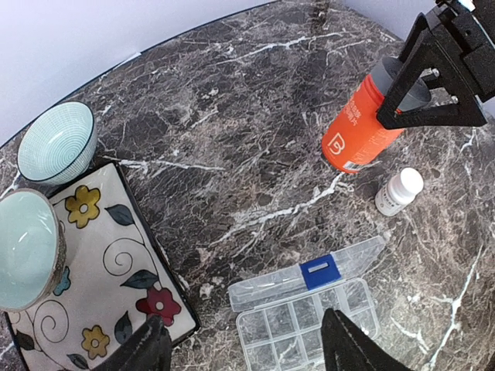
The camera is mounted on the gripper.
To approach the blue latch from its side facing away from the gripper, should you come in from the right or left, in the camera's view?
(A) right
(B) left
Answer:
A
Suppose someone at the camera is told the blue latch is rightward of the small white bottle @ (403,188). Were they told the truth?
(A) yes
(B) no
Answer:
B
If each half of the frame held a separate inventory, which half's inventory, right or left, would contain the flowered tray @ (117,281)?
(A) left
(B) right
Answer:
A
